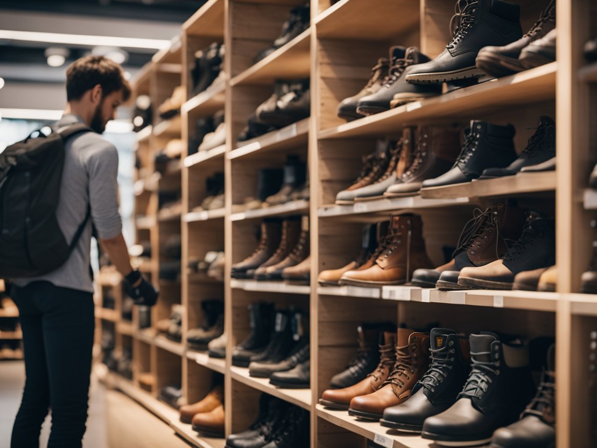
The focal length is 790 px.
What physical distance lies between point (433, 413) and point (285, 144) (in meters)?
1.74

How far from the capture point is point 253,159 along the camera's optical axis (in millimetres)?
4260

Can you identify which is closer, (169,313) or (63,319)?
(63,319)

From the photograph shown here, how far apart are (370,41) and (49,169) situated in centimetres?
148

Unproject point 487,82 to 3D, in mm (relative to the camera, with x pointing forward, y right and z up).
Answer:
(2154, 519, 390)

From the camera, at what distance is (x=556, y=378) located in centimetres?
186

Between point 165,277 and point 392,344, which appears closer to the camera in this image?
point 392,344

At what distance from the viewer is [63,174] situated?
278 cm

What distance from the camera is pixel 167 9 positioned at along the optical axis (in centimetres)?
767

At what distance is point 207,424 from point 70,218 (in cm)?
170

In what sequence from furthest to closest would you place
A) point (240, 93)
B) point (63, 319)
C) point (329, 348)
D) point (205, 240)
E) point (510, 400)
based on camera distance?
1. point (205, 240)
2. point (240, 93)
3. point (329, 348)
4. point (63, 319)
5. point (510, 400)

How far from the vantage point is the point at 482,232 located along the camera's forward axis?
2336 millimetres

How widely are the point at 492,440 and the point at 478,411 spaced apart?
0.58 feet

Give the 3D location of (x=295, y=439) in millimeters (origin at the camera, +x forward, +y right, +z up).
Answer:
(3322, -11, -910)

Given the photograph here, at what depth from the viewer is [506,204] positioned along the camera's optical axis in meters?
2.32

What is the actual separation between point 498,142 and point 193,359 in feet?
9.49

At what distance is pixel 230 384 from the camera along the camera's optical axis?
3972 millimetres

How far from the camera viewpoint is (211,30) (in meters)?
4.93

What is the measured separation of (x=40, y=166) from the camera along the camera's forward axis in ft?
8.90

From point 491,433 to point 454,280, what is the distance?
434 mm

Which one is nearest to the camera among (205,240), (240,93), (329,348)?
(329,348)

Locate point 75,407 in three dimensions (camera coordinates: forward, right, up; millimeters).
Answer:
(2672, -759, -624)

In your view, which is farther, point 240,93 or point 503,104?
point 240,93
